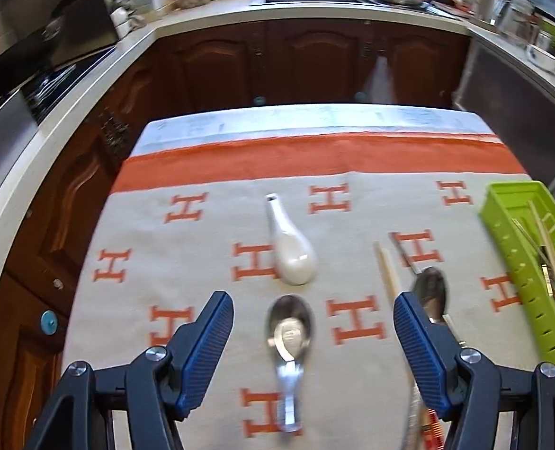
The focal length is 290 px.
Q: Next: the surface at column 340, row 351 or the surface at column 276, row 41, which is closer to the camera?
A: surface at column 340, row 351
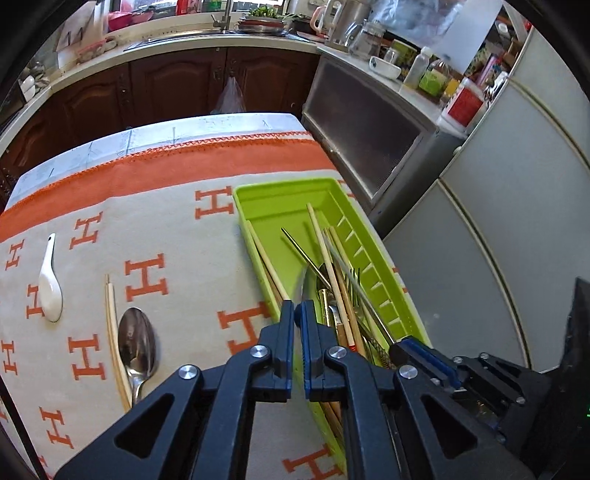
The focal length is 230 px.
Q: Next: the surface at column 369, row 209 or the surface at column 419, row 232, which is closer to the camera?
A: surface at column 419, row 232
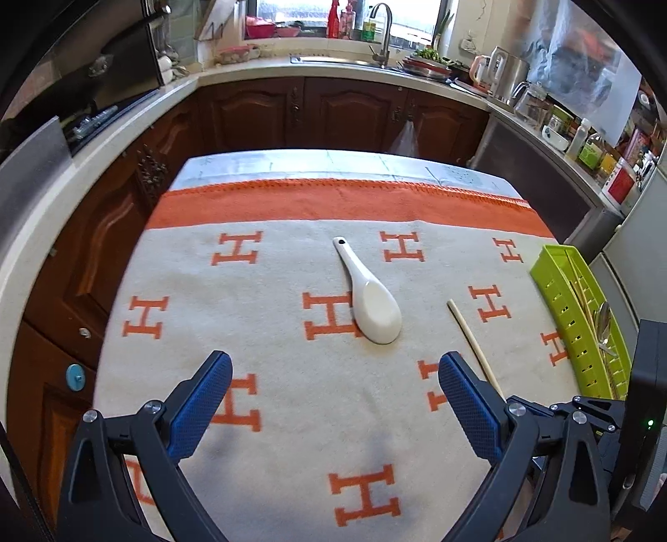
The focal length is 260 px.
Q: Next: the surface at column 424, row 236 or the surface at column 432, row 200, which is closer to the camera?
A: surface at column 424, row 236
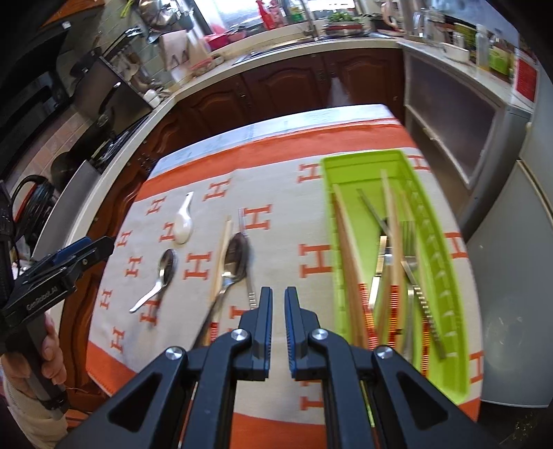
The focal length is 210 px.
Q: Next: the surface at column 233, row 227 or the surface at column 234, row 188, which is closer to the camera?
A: surface at column 233, row 227
